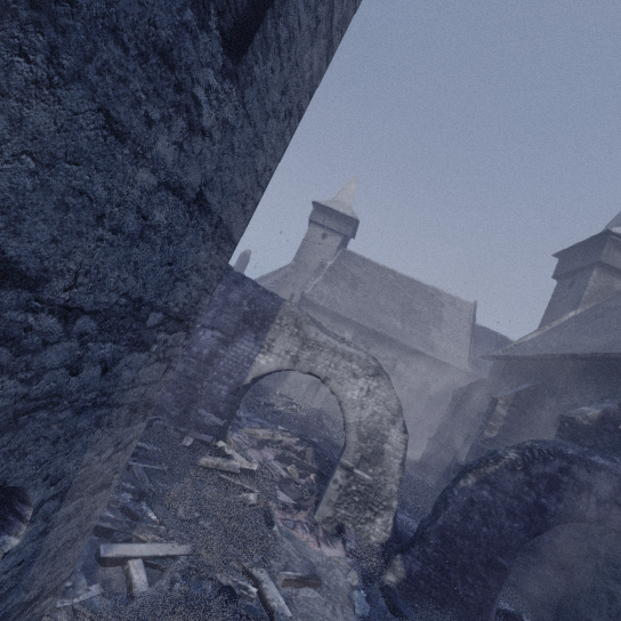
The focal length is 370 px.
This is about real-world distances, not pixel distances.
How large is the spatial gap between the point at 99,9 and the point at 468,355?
1155 inches

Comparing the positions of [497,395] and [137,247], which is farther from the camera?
[497,395]

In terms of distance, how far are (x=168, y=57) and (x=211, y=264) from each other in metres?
1.87

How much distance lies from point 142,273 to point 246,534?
5418mm

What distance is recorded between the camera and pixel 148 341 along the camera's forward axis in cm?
303

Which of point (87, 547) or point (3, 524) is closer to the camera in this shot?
point (3, 524)

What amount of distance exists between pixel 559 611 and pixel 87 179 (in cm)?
1291

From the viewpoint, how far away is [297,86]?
11.7 feet

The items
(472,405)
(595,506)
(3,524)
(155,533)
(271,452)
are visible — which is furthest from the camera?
(472,405)

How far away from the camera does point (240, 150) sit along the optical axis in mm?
3041

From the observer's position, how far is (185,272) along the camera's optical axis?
3088mm

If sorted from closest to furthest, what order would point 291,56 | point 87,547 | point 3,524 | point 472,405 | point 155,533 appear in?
1. point 3,524
2. point 291,56
3. point 87,547
4. point 155,533
5. point 472,405

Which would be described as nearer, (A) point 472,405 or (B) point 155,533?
(B) point 155,533

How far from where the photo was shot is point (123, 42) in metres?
1.59

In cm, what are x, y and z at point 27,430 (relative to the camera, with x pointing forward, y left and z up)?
(213, 165, -70)

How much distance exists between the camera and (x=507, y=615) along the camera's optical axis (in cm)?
733

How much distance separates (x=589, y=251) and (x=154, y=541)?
75.9 ft

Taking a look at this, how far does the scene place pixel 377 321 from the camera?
27.7 meters

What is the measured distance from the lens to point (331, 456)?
13.2m

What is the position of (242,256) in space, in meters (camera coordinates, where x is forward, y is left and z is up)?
(51.41, 9.61, 7.70)

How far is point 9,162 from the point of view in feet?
4.50

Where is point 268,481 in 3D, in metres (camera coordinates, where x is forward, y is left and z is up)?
(9.50, 1.08, -4.40)

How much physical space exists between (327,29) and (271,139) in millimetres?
1286
